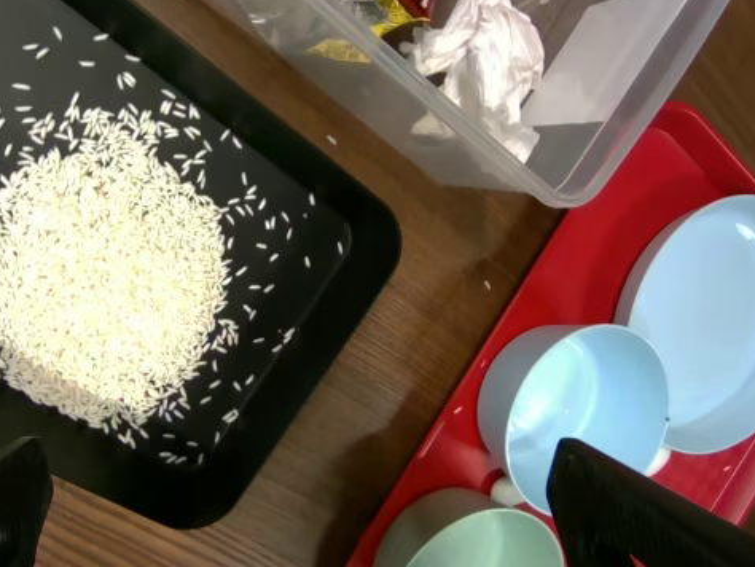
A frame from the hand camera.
> is the white tissue on the gripper's right side
Write 1 for yes and 0 for no.
1
> Find the distance between the white tissue and the camera. Give it in cm.
23.6 centimeters.
